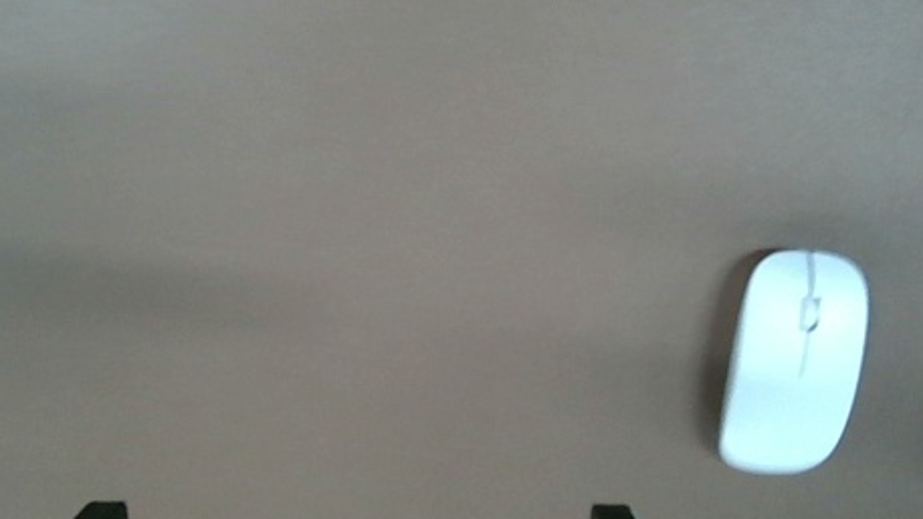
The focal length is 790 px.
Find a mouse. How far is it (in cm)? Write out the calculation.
Pixel: (794, 362)
Edges: (778, 472), (815, 251)
Size in pixels = sqrt((815 - 778)^2 + (472 - 251)^2) = 224 px
Physical size ≈ 10.9 cm
Distance = focal length * physical size / size in pixels = 790 * 10.9 / 224 = 38.4 cm
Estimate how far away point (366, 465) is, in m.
0.406
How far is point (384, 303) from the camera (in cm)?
38.7
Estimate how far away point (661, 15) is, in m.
0.354
